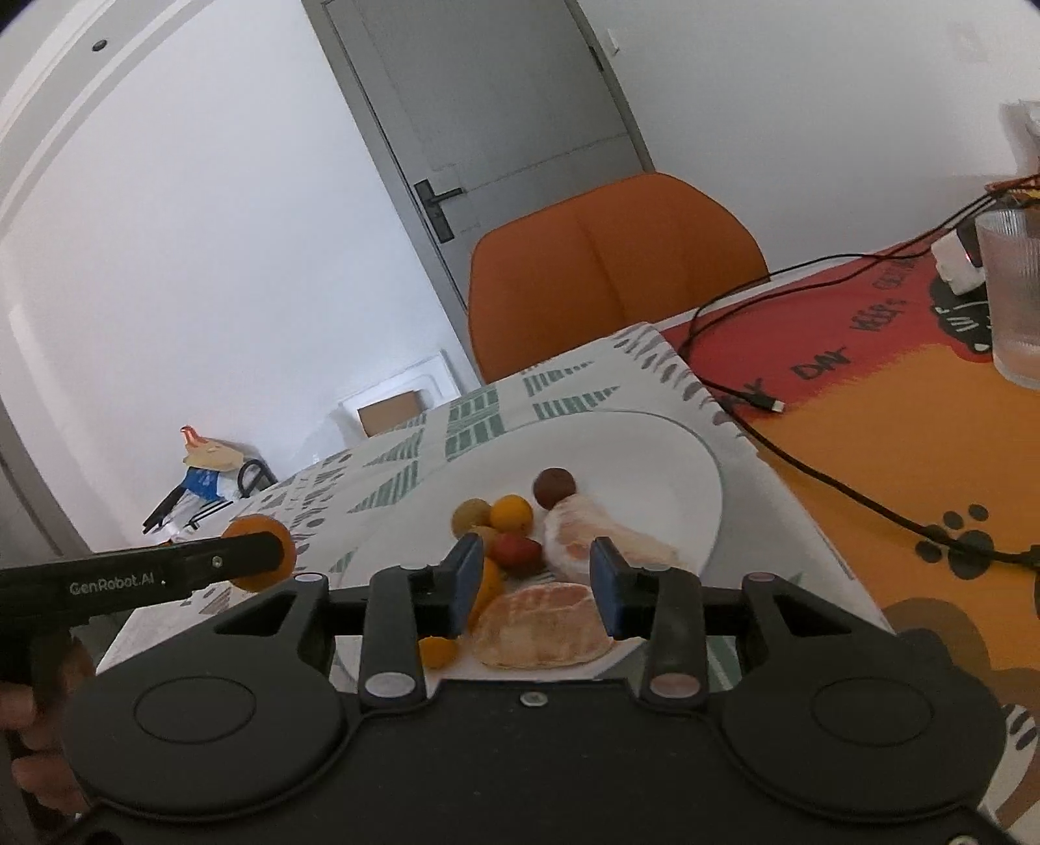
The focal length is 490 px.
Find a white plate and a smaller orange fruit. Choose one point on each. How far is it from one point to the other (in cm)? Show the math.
White plate: pixel (644, 467), depth ≈ 25.5 cm
Smaller orange fruit: pixel (511, 515), depth ≈ 26.7 cm
Difference in the image plane ≈ 7.7 cm
Depth difference = 26.7 - 25.5 = 1.2 cm
Straight-line distance = sqrt(difference in the image plane^2 + depth difference^2) = sqrt(7.7^2 + 1.2^2) = 7.8 cm
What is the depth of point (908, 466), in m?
0.20
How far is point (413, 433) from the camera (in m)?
0.51
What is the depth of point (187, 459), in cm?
170.1
